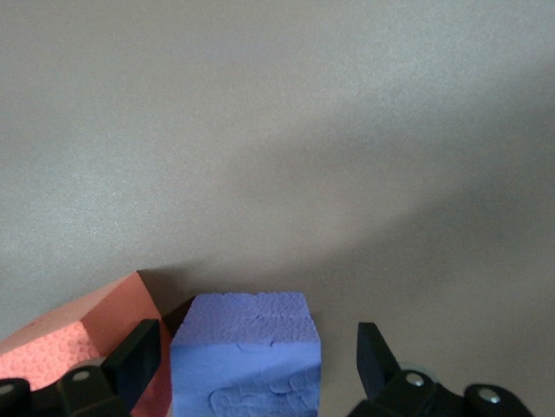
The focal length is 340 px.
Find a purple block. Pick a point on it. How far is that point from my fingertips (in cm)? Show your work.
Where the fingertips would meet: pixel (259, 339), depth ≈ 16.4 cm
Purple block: pixel (245, 349), depth ≈ 12.9 cm
Ahead = object depth - fingertip depth = 12.9 - 16.4 = -3.5 cm
Right of the fingertips ≈ -0.3 cm
Down from the fingertips ≈ -1.0 cm
Total distance = √(ahead² + right² + down²) = √((-3.5)² + (-0.3)² + (-1.0)²) = 3.7 cm
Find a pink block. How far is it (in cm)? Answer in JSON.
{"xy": [83, 329], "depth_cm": 12.2}
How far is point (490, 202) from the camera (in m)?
0.188
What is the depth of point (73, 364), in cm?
12.3
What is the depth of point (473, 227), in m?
0.189
